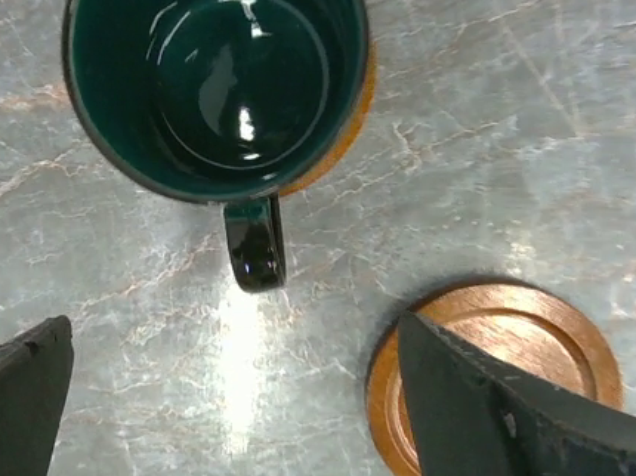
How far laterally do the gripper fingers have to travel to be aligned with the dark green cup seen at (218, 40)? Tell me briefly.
Approximately 7 mm left.

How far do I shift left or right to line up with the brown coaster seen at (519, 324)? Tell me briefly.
Around 123 mm right.

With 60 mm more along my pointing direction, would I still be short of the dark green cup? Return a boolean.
true

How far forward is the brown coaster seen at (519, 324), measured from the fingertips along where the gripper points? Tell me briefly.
Still 57 mm.

